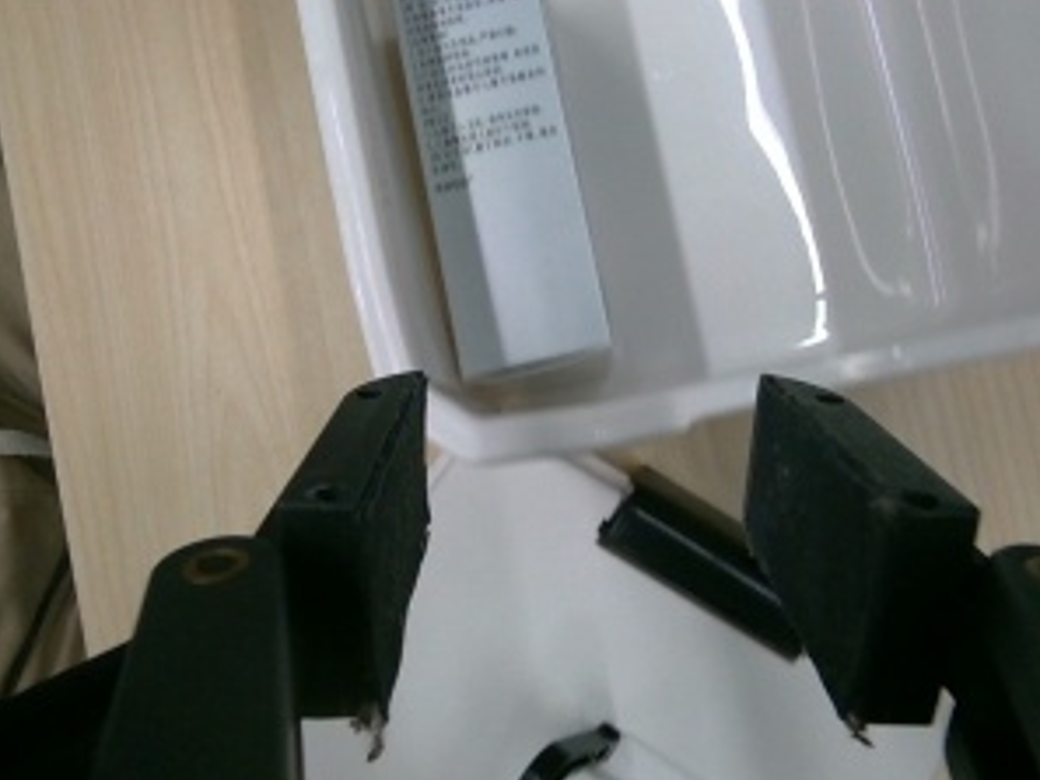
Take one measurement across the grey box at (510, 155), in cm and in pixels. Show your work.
Physical size ~ 3.4 cm
Edges: (424, 172), (569, 144)
Size in pixels = sqrt((569 - 424)**2 + (172 - 144)**2) = 148 px
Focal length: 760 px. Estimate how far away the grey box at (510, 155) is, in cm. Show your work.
Depth = focal length * physical size / size in pixels = 760 * 3.4 / 148 = 17.5 cm
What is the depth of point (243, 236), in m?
0.274
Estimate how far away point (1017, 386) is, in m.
0.256
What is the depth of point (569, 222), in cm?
17.4
